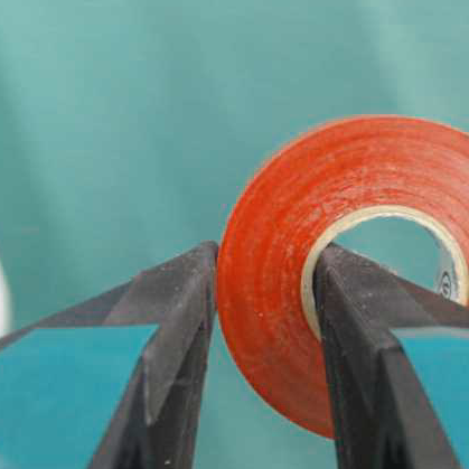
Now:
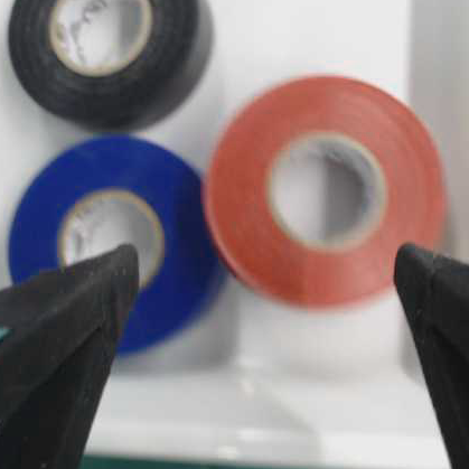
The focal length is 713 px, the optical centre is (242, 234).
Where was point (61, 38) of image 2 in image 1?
out of view
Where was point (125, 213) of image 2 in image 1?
out of view
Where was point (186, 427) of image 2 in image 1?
out of view
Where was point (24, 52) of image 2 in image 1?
out of view
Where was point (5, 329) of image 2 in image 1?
on the gripper
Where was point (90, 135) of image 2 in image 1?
out of view
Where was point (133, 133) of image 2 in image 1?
out of view
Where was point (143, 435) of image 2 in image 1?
out of view
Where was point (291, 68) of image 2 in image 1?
out of view
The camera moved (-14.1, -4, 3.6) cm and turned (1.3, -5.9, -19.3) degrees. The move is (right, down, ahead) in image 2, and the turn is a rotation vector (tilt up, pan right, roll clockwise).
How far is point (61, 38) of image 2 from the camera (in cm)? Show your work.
Same point in image 1: out of view, so can't triangulate
Depth by eye ≈ 24.8 cm
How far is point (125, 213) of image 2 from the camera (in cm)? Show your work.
Same point in image 1: out of view, so can't triangulate
Depth by eye ≈ 25.4 cm
